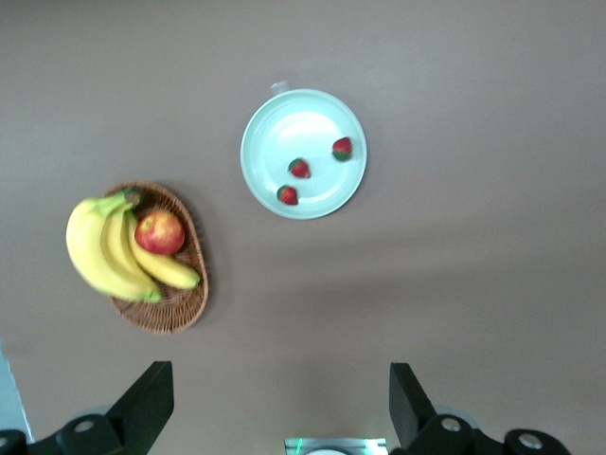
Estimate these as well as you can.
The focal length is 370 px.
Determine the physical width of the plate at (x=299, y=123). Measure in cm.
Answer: Around 19.7 centimeters across.
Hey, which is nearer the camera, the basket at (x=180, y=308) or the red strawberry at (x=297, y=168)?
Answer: The nearer one is the red strawberry.
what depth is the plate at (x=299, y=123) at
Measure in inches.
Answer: The depth is 22.7 inches.
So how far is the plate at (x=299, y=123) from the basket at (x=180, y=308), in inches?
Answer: approx 15.4 inches
